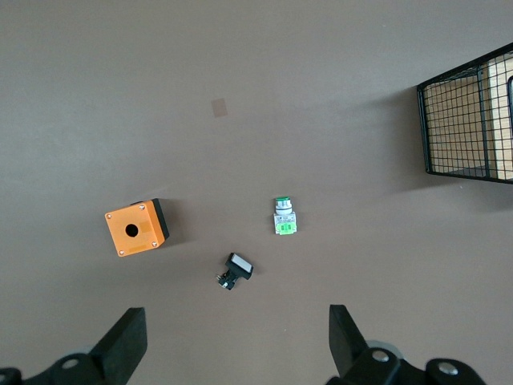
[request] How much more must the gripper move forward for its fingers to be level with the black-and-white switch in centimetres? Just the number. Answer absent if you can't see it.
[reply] 38.0
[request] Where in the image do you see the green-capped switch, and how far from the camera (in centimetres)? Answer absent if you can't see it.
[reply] <283, 218>, 54.4 centimeters
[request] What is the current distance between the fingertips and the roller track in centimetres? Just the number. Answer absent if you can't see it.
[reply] absent
